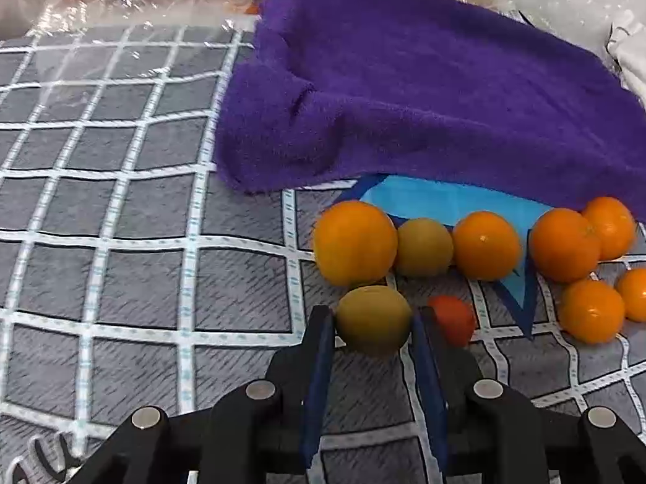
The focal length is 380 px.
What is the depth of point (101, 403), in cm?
9.8
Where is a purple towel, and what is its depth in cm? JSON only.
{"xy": [366, 75], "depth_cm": 24.2}
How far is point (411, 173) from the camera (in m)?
0.196
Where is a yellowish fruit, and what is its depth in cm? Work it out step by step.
Position in the image: (372, 314)
Endpoints: (373, 285), (373, 355)
Size in the image = 355 - 285 = 70 px
True size ~ 2.2 cm
Depth = focal length * true size / size in the image = 380 * 2.2 / 70 = 11.9 cm
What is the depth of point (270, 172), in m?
0.163
